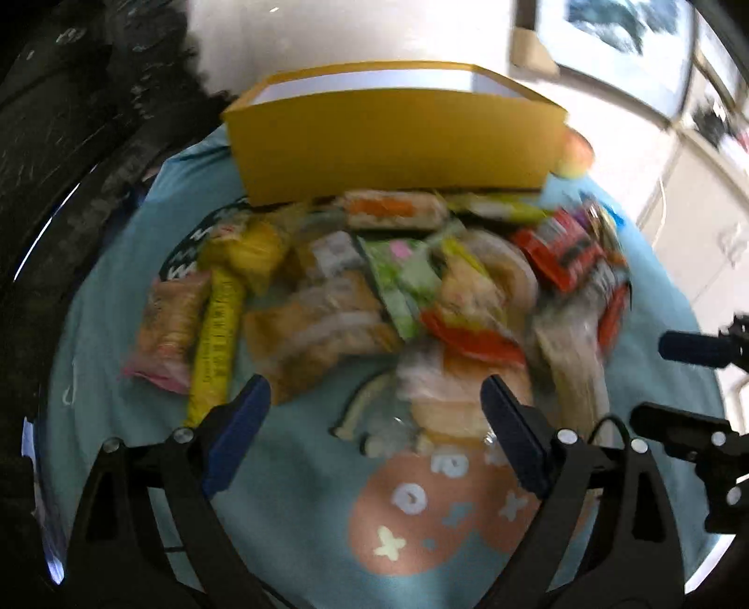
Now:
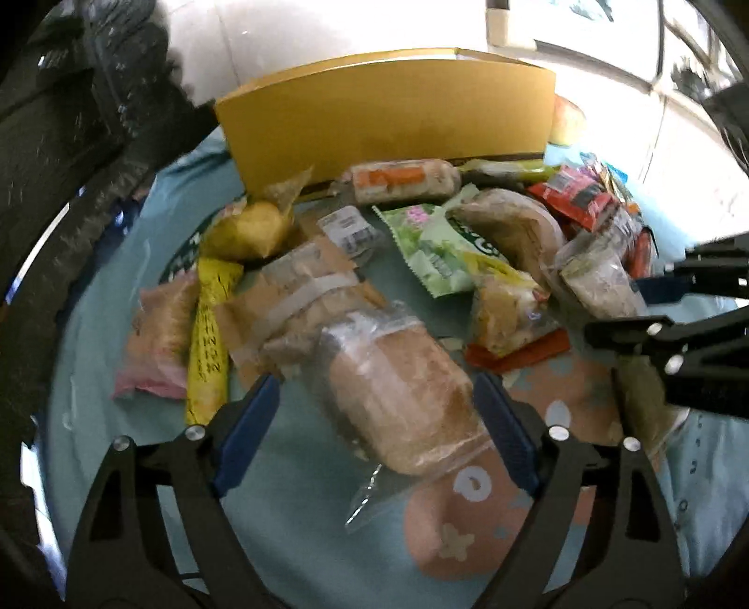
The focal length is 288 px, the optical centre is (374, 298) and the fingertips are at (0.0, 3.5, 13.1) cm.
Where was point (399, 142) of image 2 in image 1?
[396, 169]
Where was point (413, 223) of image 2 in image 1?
[395, 259]
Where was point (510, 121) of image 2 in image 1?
[510, 157]
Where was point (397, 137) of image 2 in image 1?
[395, 164]
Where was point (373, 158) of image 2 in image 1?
[368, 184]
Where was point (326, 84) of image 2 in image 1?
[332, 105]
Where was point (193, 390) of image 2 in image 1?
[198, 390]
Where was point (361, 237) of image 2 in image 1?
[348, 267]
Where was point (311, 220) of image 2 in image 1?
[303, 242]
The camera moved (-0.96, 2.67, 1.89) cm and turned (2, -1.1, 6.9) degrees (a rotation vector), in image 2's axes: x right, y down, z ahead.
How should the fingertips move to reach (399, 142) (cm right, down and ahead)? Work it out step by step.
Match in image 1: (396, 169)
Lens distortion: too large to triangulate
Depth by eye ≈ 23.0 cm
Right of the camera ≈ 2.2 cm
Down from the camera ≈ -13.9 cm
Offset = (right, down, depth) − fingertips = (2.2, -13.9, 23.0) − (0.0, 3.5, 13.1) = (2.2, -17.4, 9.9) cm
Between the fingers? no
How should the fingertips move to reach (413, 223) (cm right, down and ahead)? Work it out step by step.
Match in image 1: (395, 259)
Lens distortion: small
Without the rotation = (395, 259) rotated by (-2, 1.1, -6.9) degrees = (396, 267)
Shift in y = 267 − 223 = 44 px
Pixels from centre = 267 − 298 = -31 px
Depth = (focal length × move down − pixels from centre × move ahead) / shift = (288 × 2.67 − (-31) × 1.89) / 44 = (768.96 − (-58.59)) / 44 = 827.55 / 44 = 18.8 cm
Right of the camera = (x − centre x) × depth / focal length = (413 − 374) × 18.8 / 288 = 2.5 cm
Down from the camera = (y − centre y) × depth / focal length = (223 − 298) × 18.8 / 288 = -4.9 cm
Offset = (right, down, depth) − fingertips = (2.5, -4.9, 18.8) − (0.0, 3.5, 13.1) = (2.5, -8.4, 5.7) cm
Between the fingers? no
